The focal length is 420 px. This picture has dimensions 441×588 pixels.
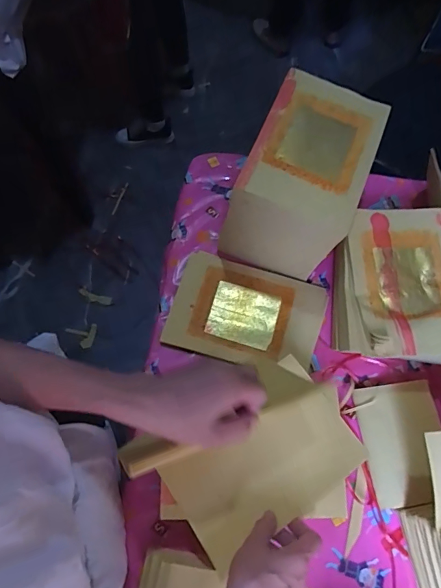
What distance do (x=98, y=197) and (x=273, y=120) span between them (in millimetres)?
1185

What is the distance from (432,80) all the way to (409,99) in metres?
0.075

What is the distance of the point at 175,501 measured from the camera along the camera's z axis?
506 millimetres

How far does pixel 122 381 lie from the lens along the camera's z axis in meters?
0.366

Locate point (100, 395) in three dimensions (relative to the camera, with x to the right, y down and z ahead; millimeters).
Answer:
(-104, 87, 359)

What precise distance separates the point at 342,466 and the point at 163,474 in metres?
0.221

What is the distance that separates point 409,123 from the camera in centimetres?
130.3

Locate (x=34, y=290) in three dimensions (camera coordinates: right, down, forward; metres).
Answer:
(-0.664, -0.011, 1.484)

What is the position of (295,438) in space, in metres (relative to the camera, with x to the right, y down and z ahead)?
(0.095, 0.184, 0.528)

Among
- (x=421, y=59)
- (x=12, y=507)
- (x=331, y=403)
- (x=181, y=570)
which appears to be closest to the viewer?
(x=12, y=507)

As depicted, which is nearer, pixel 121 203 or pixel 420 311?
pixel 420 311

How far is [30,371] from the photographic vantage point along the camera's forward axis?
1.166 ft

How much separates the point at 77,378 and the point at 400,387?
1.540ft

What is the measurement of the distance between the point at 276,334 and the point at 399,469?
0.253 m

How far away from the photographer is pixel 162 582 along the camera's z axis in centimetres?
47.0

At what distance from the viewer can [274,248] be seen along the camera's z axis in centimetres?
62.8

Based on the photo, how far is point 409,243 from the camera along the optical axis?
0.616 meters

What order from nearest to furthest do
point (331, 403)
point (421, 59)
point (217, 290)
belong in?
point (331, 403)
point (217, 290)
point (421, 59)

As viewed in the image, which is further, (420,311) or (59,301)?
(59,301)

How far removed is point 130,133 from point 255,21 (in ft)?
2.285

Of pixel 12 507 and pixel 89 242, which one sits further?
pixel 89 242

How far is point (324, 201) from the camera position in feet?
1.765

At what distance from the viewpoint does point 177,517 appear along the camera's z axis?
0.500m
